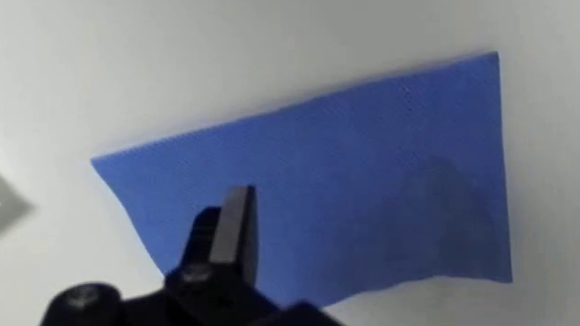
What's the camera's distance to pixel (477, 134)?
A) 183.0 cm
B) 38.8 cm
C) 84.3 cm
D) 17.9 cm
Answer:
B
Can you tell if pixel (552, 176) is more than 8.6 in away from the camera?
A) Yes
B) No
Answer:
A
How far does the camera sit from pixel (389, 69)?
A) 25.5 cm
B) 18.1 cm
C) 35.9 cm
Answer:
C
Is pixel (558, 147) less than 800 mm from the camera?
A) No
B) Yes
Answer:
B
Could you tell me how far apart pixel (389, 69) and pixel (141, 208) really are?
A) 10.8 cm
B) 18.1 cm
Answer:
B
